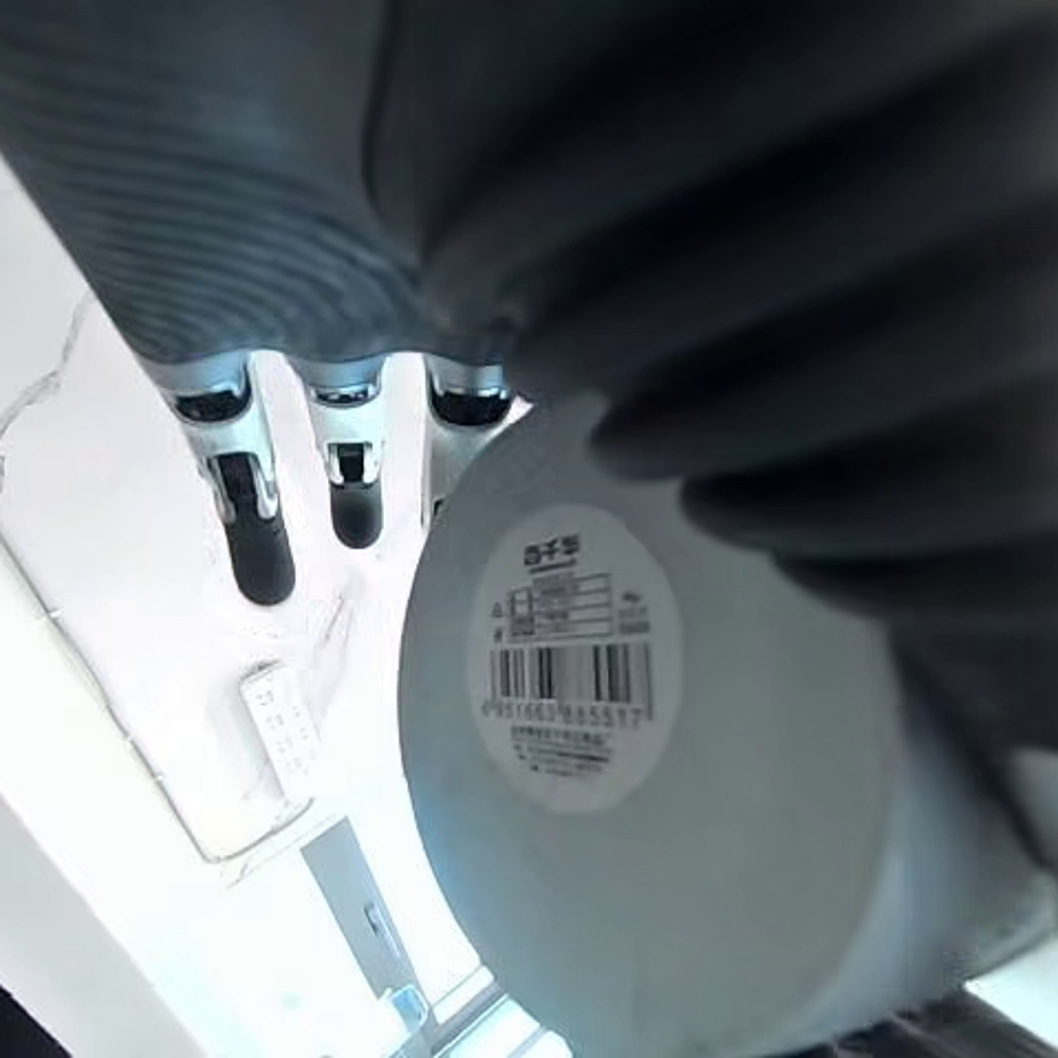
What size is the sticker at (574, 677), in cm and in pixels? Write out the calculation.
Actual size ≈ 3.9 cm
Edges: (574, 505), (574, 812)
Size in pixels = 812 − 505 = 307 px
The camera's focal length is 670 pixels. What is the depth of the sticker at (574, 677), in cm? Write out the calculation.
Distance from the camera = focal length × actual size ÷ size in pixels = 670 × 3.9 ÷ 307 = 8.5 cm
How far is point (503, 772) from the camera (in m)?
0.10
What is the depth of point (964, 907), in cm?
6.2
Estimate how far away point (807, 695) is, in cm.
6.6
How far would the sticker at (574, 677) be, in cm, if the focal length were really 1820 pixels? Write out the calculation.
Distance from the camera = focal length × actual size ÷ size in pixels = 1820 × 3.9 ÷ 307 = 23.1 cm
